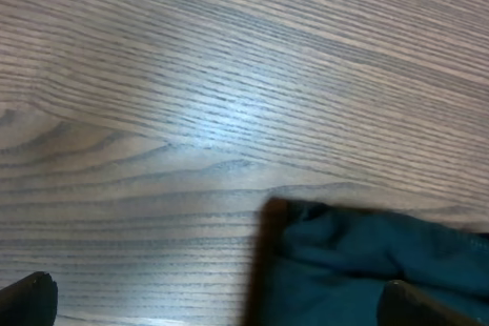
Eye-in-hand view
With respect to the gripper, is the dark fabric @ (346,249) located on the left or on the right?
Right.
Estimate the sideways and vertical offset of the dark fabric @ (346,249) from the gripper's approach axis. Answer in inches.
Right 3.6in and down 3.3in.
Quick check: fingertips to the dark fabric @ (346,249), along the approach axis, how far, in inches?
4.8in.
